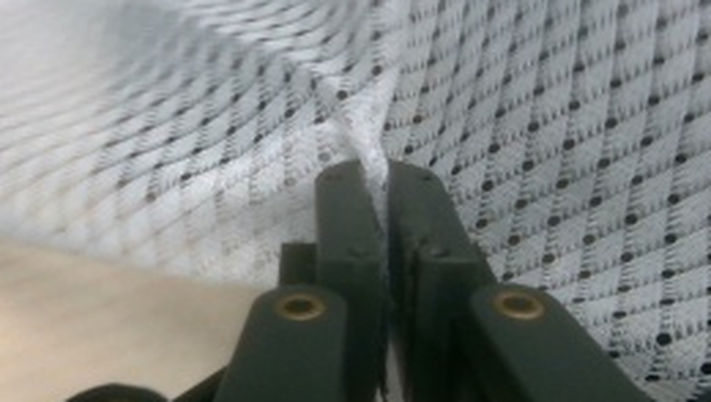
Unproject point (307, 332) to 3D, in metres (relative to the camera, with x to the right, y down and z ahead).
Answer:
(-0.005, 0.014, 0.067)

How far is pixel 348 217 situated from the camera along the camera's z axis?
0.088 meters

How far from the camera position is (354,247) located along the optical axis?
0.080 metres

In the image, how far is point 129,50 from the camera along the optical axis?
168 mm

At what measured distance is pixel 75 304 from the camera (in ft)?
0.485

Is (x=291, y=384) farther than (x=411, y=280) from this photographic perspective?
No

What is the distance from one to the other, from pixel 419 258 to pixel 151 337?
9.6cm

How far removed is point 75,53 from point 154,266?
2.78 inches

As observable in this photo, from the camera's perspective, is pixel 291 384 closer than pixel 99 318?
Yes

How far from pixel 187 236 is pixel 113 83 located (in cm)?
5.6

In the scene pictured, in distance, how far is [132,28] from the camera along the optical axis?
0.171 m

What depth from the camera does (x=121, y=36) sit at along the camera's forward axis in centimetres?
17.0

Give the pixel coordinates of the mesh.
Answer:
(367,151)

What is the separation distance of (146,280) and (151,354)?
18mm

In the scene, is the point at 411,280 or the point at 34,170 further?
the point at 34,170

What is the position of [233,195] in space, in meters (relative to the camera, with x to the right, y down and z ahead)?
(-0.029, -0.001, 0.139)

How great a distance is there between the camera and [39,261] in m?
0.149

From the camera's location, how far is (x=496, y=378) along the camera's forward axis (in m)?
0.065
